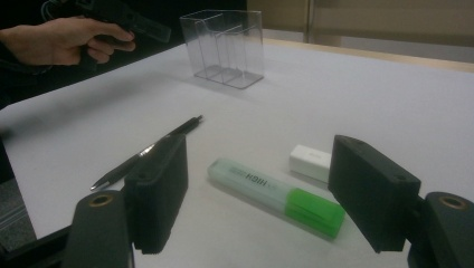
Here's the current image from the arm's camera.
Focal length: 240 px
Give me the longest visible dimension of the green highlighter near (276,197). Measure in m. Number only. 0.118
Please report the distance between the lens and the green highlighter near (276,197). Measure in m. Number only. 0.191
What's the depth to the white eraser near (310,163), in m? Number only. 0.209
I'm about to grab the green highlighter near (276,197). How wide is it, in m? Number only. 0.022
